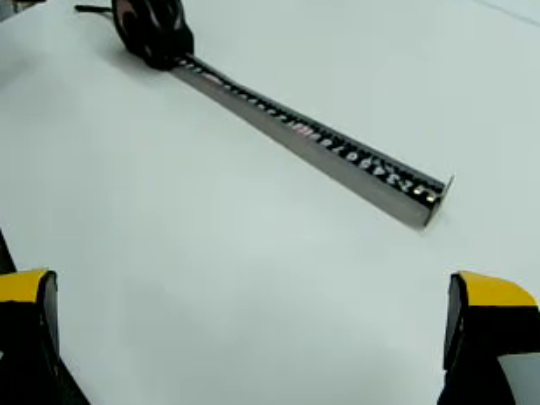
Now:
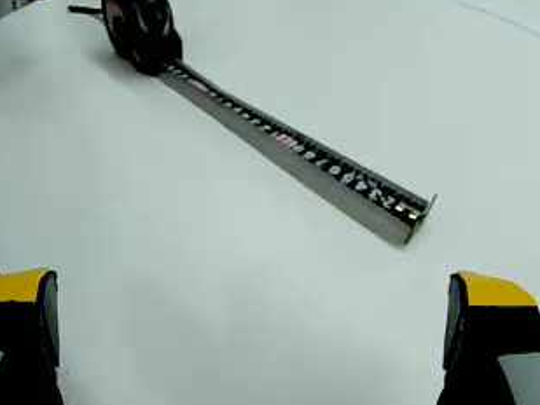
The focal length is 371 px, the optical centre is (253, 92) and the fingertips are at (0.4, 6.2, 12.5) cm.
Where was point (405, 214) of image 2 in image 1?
[423, 197]
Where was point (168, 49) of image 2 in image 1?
[180, 44]
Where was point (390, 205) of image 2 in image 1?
[408, 188]
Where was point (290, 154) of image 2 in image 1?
[307, 143]
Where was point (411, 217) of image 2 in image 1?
[429, 199]
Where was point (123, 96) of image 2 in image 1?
[133, 92]
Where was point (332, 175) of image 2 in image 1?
[350, 161]
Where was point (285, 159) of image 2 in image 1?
[302, 148]
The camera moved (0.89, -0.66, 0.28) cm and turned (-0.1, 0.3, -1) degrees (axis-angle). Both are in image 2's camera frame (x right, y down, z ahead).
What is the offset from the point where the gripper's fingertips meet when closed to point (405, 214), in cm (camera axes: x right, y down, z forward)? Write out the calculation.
Same point in image 1: (423, 197)
Lens distortion: large, but it has little effect on this depth
With the camera's turn undone = (423, 197) rotated by (0.1, -0.3, 1) degrees = (419, 199)
Shift in y = 199 - 214 = -15 px
Pixels from centre = 199 - 92 = 107 px
Depth = (focal length * move down - pixels from centre * move ahead) / shift = (371 * (-0.66) - 107 * 0.28) / (-15) = (-244.86 - 29.96) / (-15) = -274.82 / (-15) = 18.3 cm
Right of the camera ≈ 8.3 cm
Down from the camera ≈ 6.7 cm
Offset = (right, down, depth) - fingertips = (8.3, 6.7, 18.3) - (0.4, 6.2, 12.5) = (7.9, 0.5, 5.8) cm
Would closing now pinch that exact spot? no
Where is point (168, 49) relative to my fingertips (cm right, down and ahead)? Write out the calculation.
Same point in image 1: (180, 44)
Lens distortion: too large to triangulate
Depth ≈ 32.3 cm
Right of the camera ≈ -7.5 cm
Down from the camera ≈ -3.9 cm
Offset = (right, down, depth) - fingertips = (-7.5, -3.9, 32.3) - (0.4, 6.2, 12.5) = (-7.9, -10.1, 19.8) cm
Would closing now pinch that exact spot? no
